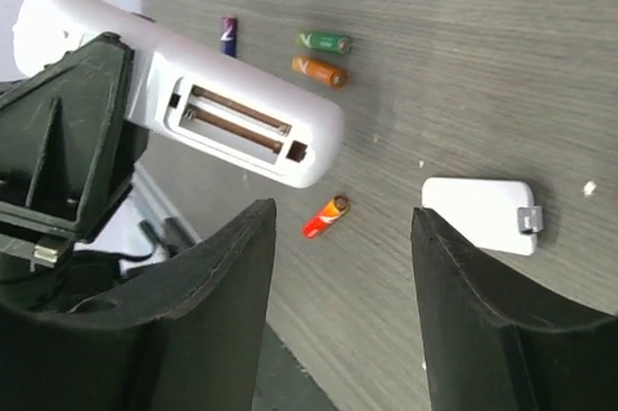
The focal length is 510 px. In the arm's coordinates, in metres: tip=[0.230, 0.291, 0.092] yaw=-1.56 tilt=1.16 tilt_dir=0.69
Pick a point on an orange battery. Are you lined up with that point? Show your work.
Orange battery: pixel (330, 75)
Spot straight below the gripper: (496, 194)
Offset right in the image: about -0.104 m
Offset up in the image: about 0.049 m
Image right, in the arm's axes = (cos(yaw), sin(yaw)) = (cos(-1.56), sin(-1.56)) = (0.011, -1.000)
Image up, in the arm's axes = (-sin(yaw), cos(yaw)) = (1.000, 0.011)
Move = offset right * image right + offset up * image up = -0.104 * (0.011, -1.000) + 0.049 * (1.000, 0.011) = (0.048, 0.105) m
Target = tip + move = (0.230, 0.291) + (0.048, 0.105) = (0.278, 0.396) m
Distance to move = sqrt(0.048^2 + 0.105^2) = 0.115 m
Lined up (within 0.02 m)? 0.115 >= 0.02, so no
